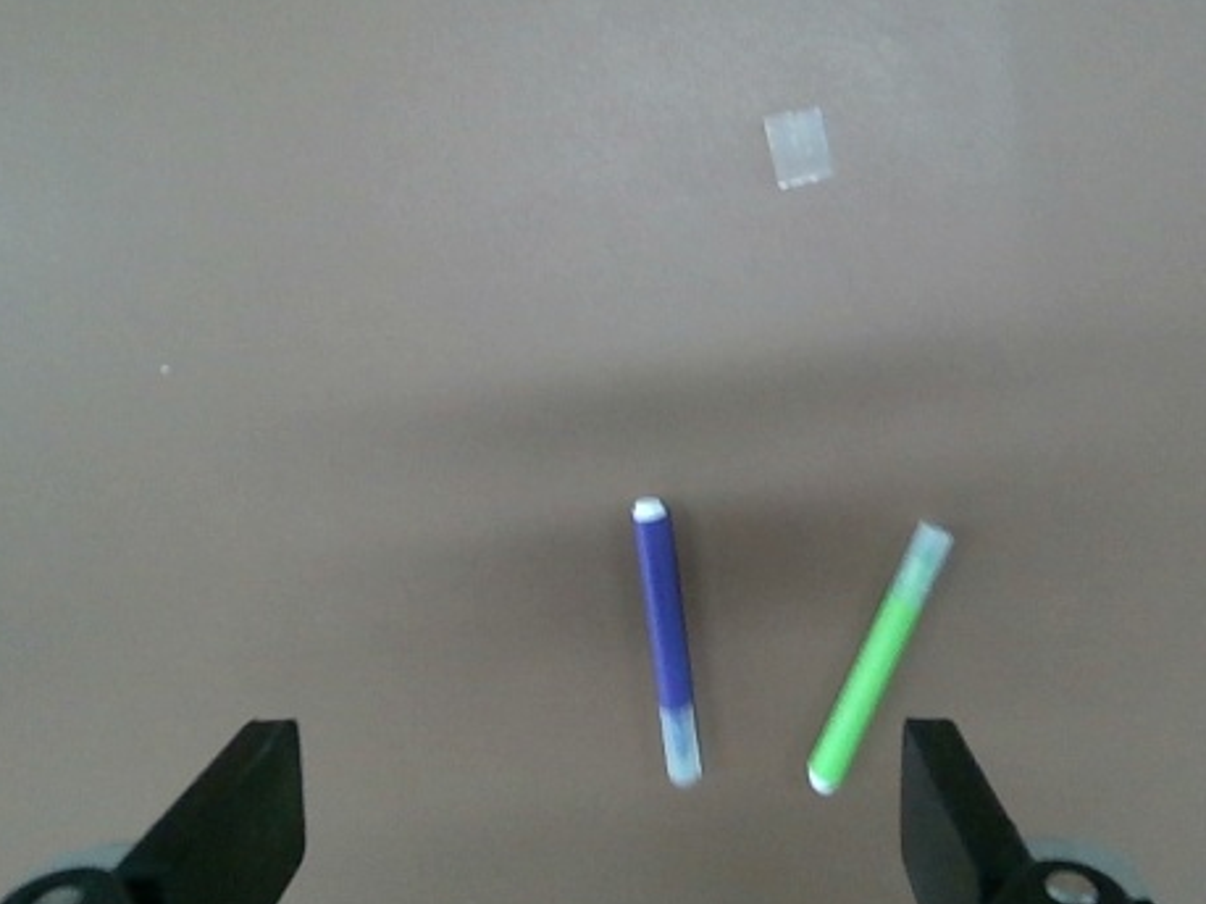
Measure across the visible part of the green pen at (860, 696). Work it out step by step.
Physical size ≈ 13.4 cm
Endpoints: (817, 789), (938, 529)
Apparent size = √((938 - 817)² + (789 - 529)²) = 287 px
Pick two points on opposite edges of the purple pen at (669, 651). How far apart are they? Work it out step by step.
Physical size ≈ 14.0 cm
Endpoints: (648, 497), (688, 783)
Apparent size = √((688 - 648)² + (783 - 497)²) = 289 px
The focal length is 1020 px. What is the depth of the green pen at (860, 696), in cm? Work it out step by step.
Distance from the camera = focal length × physical size / apparent size = 1020 × 13.4 / 287 = 47.6 cm
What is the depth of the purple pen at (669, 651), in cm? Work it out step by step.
Distance from the camera = focal length × physical size / apparent size = 1020 × 14.0 / 289 = 49.4 cm
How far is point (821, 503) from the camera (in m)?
0.457
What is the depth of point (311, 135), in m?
0.450
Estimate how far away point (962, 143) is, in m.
0.433
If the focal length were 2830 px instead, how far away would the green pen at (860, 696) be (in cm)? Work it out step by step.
Distance from the camera = focal length × physical size / apparent size = 2830 × 13.4 / 287 = 132.1 cm
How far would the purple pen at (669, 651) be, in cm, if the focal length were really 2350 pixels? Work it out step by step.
Distance from the camera = focal length × physical size / apparent size = 2350 × 14.0 / 289 = 113.8 cm
